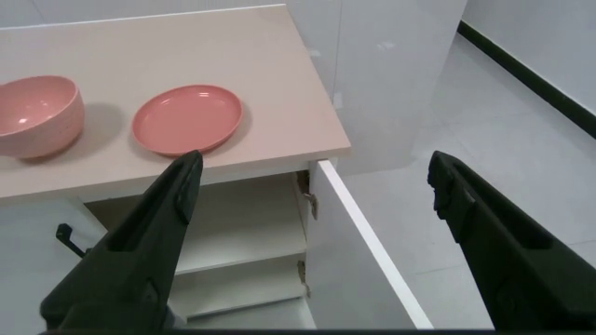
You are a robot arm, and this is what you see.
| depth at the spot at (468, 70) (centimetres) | 180 |
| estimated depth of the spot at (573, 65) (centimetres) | 144 |
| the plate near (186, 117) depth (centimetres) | 50 |
